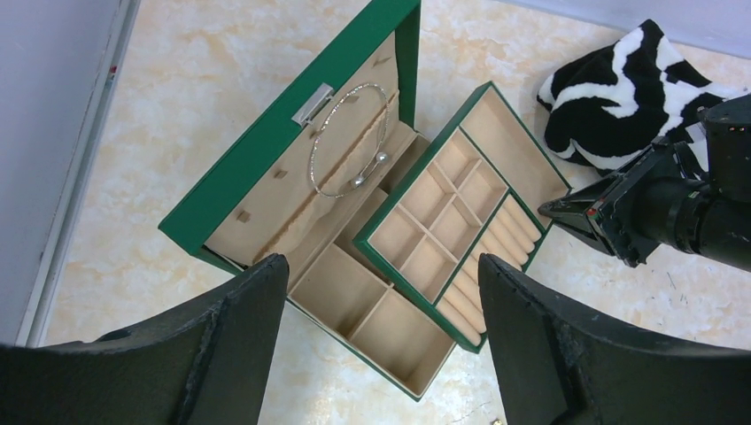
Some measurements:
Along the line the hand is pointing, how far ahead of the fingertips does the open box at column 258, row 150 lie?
approx. 9.5 centimeters
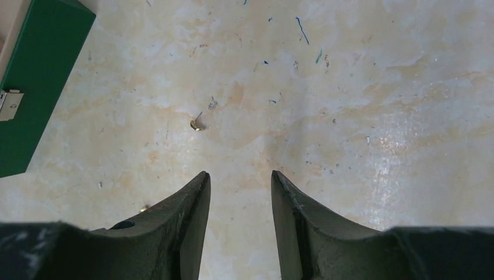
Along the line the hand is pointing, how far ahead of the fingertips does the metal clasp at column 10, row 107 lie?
approx. 10.7 centimeters
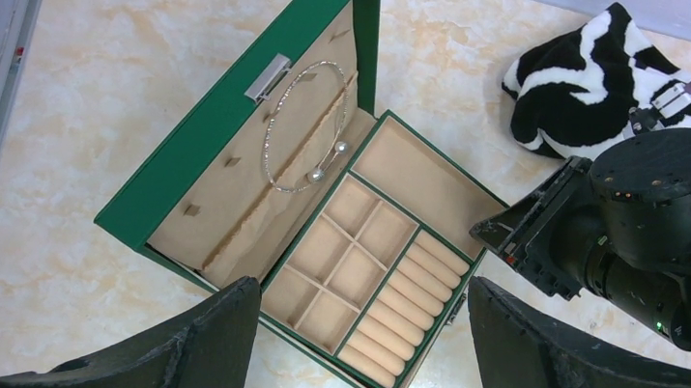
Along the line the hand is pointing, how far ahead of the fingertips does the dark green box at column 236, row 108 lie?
approx. 11.5 centimeters
